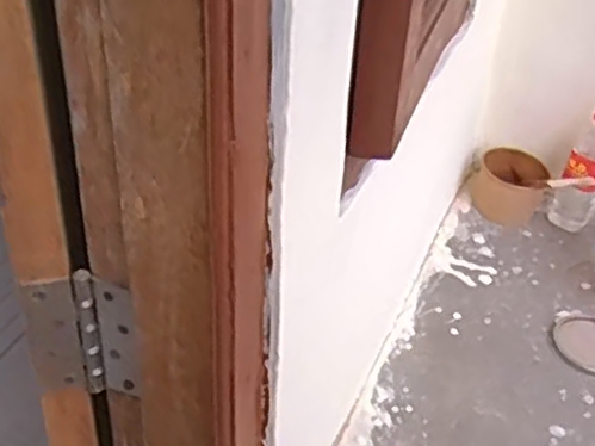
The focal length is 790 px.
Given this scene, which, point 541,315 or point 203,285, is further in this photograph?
point 541,315

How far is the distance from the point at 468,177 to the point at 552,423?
434mm

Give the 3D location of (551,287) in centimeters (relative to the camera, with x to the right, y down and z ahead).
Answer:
(33.3, 8.5, 101.8)

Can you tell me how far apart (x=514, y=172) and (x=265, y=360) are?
70.3cm

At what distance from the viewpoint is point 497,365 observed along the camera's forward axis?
90.6cm

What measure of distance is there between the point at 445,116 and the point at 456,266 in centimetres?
23.8

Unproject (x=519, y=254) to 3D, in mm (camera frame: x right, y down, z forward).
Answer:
(303, 43, 1064)

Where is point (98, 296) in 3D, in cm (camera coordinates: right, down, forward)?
(-13.0, 4.8, 52.2)

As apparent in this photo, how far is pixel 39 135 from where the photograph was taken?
454mm

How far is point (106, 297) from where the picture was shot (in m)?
0.519

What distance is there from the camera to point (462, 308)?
97.5 cm

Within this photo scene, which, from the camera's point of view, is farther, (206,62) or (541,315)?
(541,315)

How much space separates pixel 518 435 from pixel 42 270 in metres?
0.548

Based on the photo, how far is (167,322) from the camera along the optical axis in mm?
496

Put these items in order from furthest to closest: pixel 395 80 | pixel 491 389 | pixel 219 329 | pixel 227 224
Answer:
pixel 491 389 → pixel 395 80 → pixel 219 329 → pixel 227 224

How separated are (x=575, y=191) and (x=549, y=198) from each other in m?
0.060

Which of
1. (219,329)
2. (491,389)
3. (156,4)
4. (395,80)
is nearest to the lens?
(156,4)

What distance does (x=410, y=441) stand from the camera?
2.655 ft

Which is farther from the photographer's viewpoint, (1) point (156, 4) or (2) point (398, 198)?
(2) point (398, 198)

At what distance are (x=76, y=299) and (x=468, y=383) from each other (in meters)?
0.504

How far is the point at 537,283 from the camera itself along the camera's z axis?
1.020 m

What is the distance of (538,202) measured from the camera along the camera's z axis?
114.4 centimetres

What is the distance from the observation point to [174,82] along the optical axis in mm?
395
